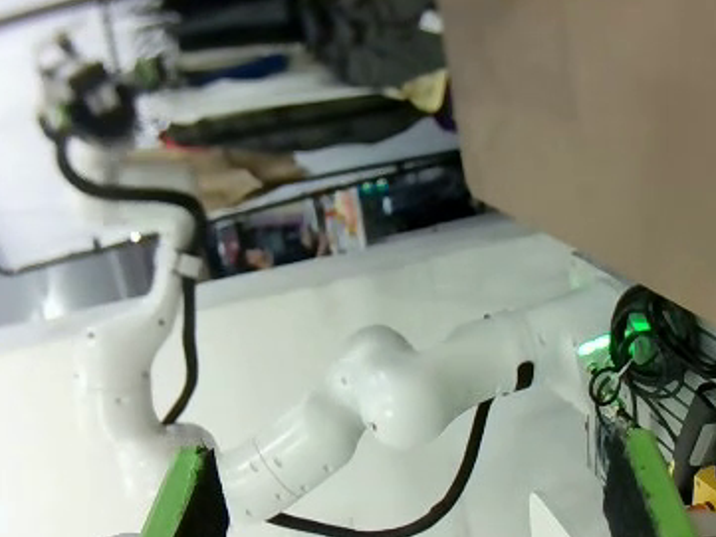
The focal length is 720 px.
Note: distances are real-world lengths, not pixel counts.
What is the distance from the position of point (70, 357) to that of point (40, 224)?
62.7 cm

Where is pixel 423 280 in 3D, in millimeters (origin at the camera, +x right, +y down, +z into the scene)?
(167, 31, 1848)

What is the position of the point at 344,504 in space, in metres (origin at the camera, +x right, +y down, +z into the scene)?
(-0.040, 0.632, 1.867)

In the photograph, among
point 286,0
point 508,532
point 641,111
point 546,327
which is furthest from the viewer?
point 508,532

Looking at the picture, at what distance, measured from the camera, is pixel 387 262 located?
1860mm

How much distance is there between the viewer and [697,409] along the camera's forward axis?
0.749 metres

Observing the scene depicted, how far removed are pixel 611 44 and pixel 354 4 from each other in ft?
3.901

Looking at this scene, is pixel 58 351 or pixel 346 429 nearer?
pixel 346 429

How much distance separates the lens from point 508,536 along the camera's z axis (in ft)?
6.542

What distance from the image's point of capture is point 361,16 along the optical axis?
1.649 m

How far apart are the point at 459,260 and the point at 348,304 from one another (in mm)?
337

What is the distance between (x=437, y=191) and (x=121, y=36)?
1.300 metres

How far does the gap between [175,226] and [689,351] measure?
0.651 m

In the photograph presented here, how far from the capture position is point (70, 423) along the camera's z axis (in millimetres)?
1627

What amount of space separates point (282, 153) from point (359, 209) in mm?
836

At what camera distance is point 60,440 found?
1.634m

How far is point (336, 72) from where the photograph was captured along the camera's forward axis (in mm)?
1762

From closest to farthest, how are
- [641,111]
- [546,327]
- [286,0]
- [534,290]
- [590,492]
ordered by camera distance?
[641,111] → [546,327] → [590,492] → [286,0] → [534,290]

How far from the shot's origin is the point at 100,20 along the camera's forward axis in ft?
6.099

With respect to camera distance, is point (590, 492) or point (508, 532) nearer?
point (590, 492)

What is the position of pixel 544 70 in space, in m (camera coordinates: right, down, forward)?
(0.200, -0.212, 0.739)

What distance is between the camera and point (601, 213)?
691mm

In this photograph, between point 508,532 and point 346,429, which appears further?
point 508,532
